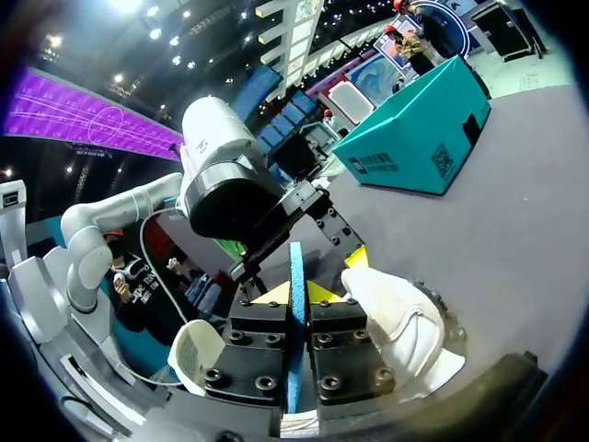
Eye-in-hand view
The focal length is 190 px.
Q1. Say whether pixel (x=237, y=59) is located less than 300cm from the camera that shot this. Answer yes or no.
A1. No.

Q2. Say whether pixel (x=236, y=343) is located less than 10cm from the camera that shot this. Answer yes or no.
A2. Yes.

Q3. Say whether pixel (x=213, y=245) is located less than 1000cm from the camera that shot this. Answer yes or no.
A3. Yes.

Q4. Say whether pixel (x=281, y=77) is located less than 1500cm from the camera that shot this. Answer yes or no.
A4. Yes.

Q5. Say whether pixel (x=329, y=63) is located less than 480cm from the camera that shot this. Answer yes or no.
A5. No.

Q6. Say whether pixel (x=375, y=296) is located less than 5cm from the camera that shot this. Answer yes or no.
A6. No.

